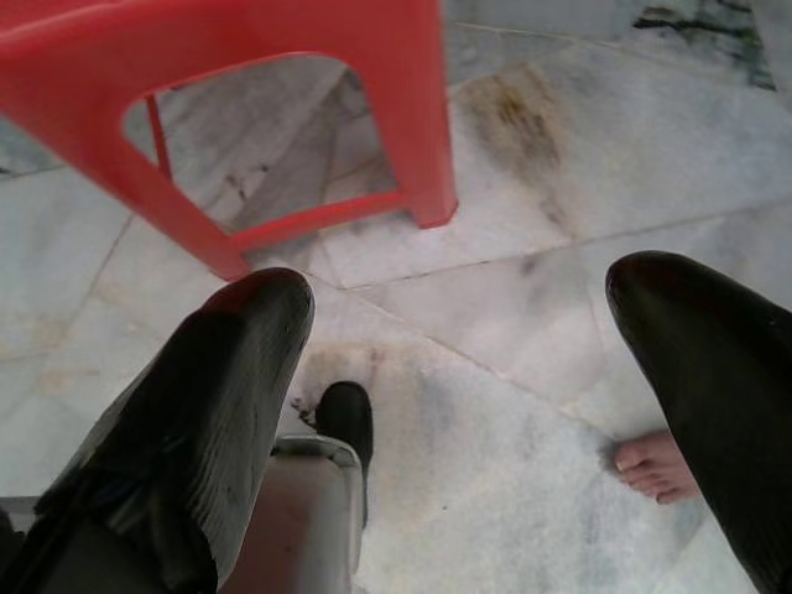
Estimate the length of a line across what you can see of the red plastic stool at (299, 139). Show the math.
Actual size: about 29.9 cm
Opposite edges: (40, 139), (448, 139)
Apparent size = 448 - 40 = 408 px
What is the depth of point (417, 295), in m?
0.654
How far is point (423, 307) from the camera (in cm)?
65.2
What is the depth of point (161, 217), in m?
0.441
